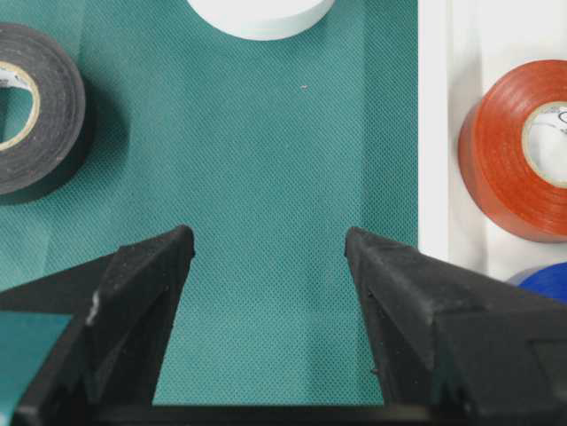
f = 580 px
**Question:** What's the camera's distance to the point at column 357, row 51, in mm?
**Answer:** 254 millimetres

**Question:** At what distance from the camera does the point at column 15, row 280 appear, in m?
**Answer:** 0.223 metres

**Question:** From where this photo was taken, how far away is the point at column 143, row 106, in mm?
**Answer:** 242 millimetres

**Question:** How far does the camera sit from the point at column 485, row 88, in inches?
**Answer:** 10.1 inches

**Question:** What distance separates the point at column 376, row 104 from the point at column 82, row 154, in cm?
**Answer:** 12.5 centimetres

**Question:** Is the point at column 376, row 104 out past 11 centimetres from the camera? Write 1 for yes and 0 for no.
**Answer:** 1

